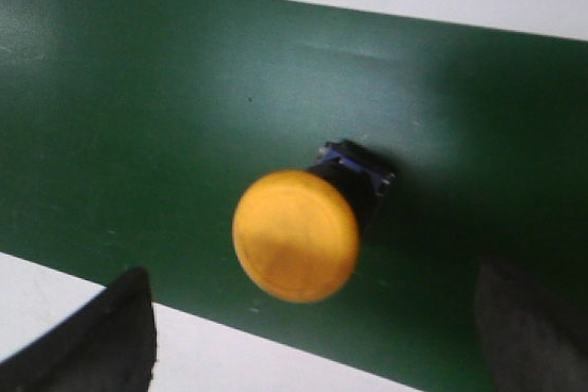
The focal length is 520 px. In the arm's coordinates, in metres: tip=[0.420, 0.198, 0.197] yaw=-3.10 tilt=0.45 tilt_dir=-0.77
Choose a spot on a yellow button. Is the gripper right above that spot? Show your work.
Yellow button: pixel (295, 226)
Where the gripper would land: (352, 275)
Offset right in the picture ≈ -0.015 m
Offset up in the picture ≈ 0.013 m
Picture right, in the arm's axes = (cos(yaw), sin(yaw)) = (cos(-3.10), sin(-3.10)) = (-0.999, -0.042)
Picture up, in the arm's axes = (-sin(yaw), cos(yaw)) = (0.042, -0.999)
Move = offset right · picture right + offset up · picture up = -0.015 · (-0.999, -0.042) + 0.013 · (0.042, -0.999) = (0.016, -0.012) m
Target = tip + move = (0.420, 0.198) + (0.016, -0.012) = (0.436, 0.186) m
Length of the move = √(0.016² + (-0.012)²) = 0.02000 m
Lined up (within 0.02 m)? 0.02000 ≥ 0.02, so no
